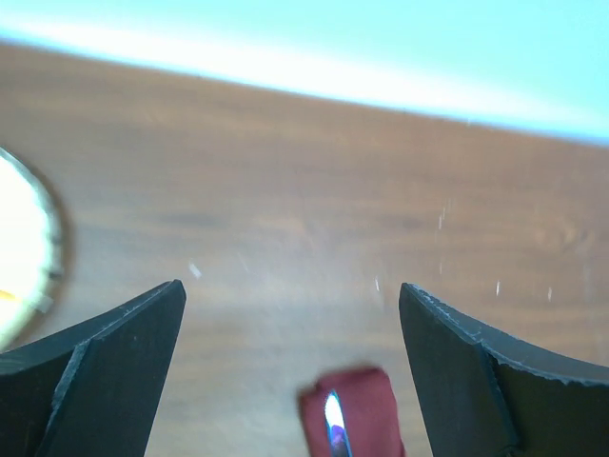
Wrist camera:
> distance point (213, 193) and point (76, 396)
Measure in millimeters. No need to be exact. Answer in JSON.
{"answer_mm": 300}
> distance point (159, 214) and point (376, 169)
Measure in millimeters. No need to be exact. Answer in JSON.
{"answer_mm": 240}
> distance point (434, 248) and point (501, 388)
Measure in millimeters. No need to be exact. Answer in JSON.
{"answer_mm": 381}
